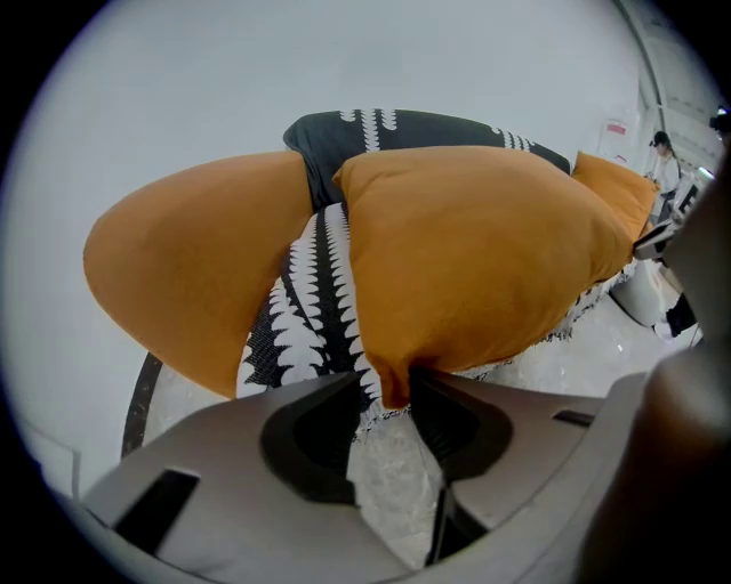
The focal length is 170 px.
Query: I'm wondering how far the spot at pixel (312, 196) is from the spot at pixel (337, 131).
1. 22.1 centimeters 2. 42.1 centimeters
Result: 1
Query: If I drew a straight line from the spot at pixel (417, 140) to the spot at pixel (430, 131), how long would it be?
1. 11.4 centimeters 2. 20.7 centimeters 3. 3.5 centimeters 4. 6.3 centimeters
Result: 4
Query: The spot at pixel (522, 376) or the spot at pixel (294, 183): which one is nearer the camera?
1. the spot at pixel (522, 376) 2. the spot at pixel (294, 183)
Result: 2
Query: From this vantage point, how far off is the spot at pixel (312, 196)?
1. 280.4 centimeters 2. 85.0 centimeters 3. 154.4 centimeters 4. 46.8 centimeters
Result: 4
